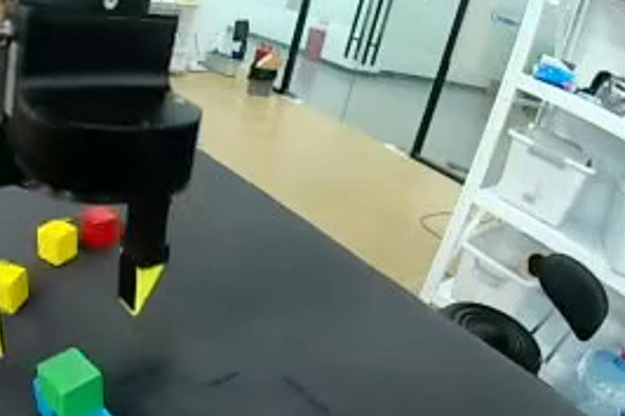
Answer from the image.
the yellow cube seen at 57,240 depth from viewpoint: 42 centimeters
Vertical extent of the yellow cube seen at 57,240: 3 centimeters
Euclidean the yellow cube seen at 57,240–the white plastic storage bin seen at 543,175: 138 centimeters
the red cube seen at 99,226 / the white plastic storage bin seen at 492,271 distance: 137 centimeters
